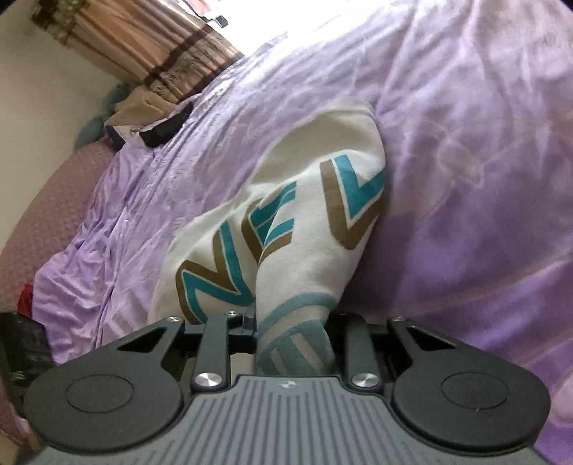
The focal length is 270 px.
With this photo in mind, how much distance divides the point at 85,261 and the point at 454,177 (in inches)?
36.89

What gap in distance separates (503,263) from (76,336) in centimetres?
78.9

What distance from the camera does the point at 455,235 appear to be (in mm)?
129

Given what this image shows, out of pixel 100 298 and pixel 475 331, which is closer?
pixel 475 331

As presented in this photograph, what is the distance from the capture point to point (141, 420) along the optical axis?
3.8cm

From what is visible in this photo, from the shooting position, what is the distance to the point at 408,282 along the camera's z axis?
0.138 metres

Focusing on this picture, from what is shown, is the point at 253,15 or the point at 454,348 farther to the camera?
the point at 253,15

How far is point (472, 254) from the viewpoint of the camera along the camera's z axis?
4.62 inches

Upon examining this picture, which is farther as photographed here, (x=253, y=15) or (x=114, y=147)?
(x=253, y=15)

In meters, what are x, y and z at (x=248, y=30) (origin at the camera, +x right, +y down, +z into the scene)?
(-0.349, -1.798, 1.721)

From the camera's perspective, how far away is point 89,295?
1.828ft

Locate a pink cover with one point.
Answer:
(54, 200)

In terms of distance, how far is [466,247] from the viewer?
121mm

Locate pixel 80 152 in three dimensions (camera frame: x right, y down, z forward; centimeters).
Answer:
(-129.0, -53.7, 118.6)

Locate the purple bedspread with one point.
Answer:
(466,143)

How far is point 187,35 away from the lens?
1.239 meters

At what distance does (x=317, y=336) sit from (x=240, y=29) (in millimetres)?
2507

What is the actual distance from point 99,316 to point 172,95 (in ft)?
5.311

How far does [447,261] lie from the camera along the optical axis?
0.127 m
